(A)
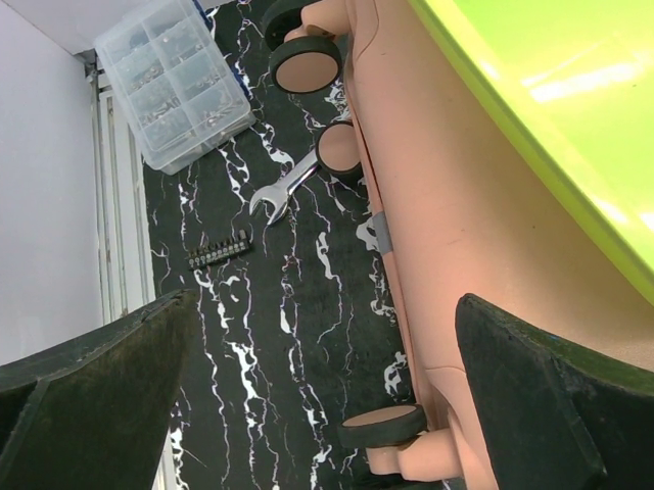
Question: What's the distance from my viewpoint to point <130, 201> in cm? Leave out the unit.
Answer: 56.9

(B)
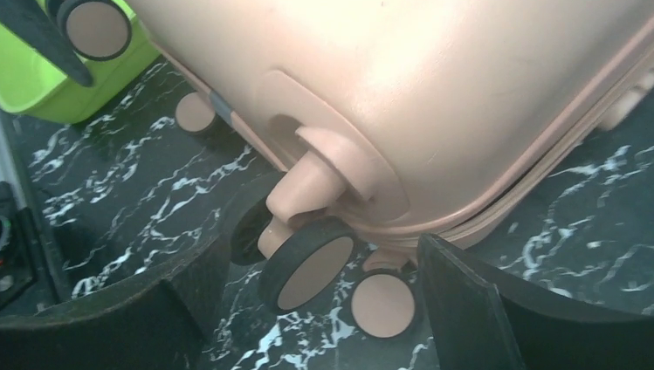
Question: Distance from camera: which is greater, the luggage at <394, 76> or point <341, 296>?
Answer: point <341, 296>

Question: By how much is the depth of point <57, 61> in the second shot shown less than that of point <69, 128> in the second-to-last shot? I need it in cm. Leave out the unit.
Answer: 38.5

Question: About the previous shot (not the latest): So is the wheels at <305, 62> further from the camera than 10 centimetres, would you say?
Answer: Yes

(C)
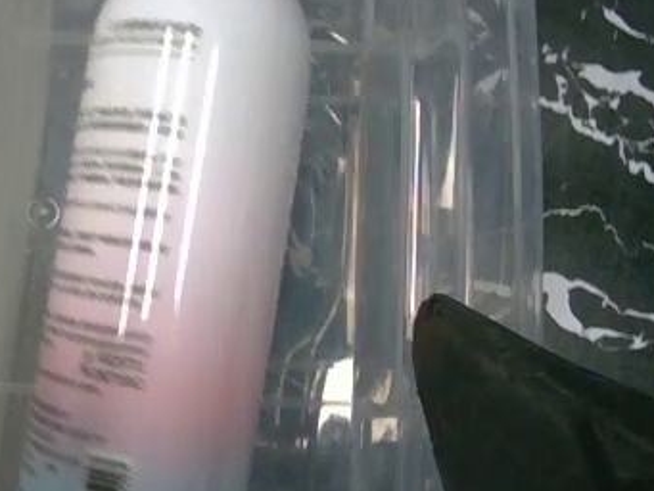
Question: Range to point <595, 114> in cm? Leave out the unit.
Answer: 34.3

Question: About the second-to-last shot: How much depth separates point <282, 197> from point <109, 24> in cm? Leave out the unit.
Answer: 16.7

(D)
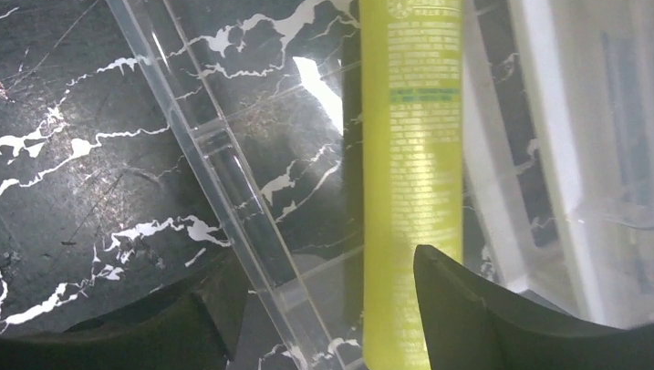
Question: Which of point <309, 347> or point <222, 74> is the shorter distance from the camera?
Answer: point <222, 74>

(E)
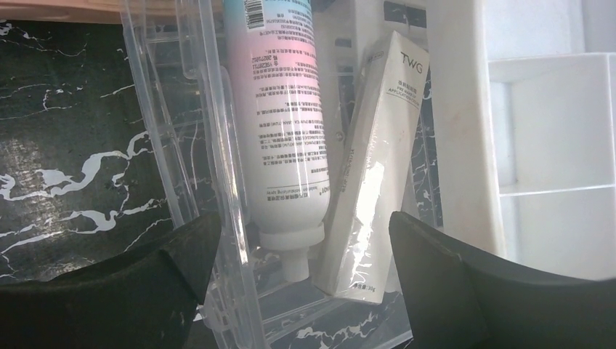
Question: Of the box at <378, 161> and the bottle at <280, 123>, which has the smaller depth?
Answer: bottle

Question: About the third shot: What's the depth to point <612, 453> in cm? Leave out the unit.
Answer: 8.9

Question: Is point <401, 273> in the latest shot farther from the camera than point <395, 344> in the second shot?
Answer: No

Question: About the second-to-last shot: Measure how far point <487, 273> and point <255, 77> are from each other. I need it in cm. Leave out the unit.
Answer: 16.8

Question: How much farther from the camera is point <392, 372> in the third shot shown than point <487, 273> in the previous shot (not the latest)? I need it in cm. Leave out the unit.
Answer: 10.3

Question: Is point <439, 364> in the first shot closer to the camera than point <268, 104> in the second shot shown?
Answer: No

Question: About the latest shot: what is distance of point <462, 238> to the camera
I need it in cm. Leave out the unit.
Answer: 18.9

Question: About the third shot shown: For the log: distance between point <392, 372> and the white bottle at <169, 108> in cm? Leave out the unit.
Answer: 20.4

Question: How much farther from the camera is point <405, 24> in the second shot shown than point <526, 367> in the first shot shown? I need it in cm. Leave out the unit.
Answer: 4.7

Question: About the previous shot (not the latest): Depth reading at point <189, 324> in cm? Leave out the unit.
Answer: 8.5

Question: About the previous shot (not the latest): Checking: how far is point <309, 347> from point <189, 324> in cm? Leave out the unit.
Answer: 13.0

